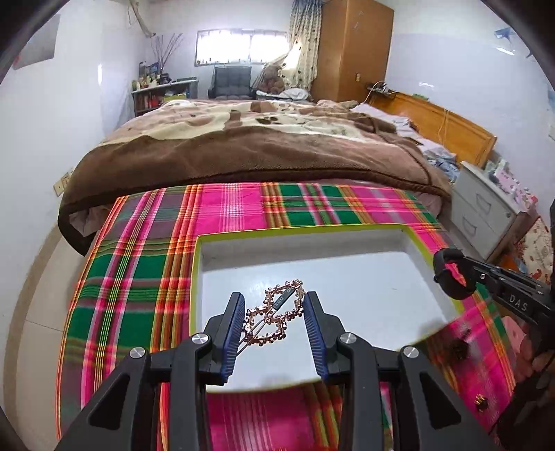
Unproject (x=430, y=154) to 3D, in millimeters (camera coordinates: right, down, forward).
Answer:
(919, -520, 937)

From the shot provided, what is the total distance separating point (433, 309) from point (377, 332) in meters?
0.096

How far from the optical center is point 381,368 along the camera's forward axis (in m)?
0.059

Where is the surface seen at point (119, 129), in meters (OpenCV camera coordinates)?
(-0.676, -0.491, 0.646)

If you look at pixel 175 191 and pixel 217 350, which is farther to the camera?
pixel 175 191

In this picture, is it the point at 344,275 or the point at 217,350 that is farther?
the point at 344,275

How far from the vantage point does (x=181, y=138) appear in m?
0.623

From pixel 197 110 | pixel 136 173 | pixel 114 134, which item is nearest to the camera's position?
pixel 136 173

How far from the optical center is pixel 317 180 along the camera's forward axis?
0.652 m

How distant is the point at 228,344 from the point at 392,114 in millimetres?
2206

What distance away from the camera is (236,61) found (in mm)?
1918

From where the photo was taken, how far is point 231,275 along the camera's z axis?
217mm

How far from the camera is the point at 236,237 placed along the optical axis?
0.221 m

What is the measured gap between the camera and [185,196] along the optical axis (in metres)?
0.311

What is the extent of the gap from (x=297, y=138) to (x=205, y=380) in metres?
0.830

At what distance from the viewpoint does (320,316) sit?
90 millimetres

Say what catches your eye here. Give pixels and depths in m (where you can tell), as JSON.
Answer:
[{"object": "gold rhinestone hair clip", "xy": [274, 317]}, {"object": "brown blanket", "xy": [250, 149], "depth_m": 0.631}, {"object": "yellow-green box", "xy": [302, 229], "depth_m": 0.235}]

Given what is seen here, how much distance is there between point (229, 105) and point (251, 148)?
76.3 centimetres
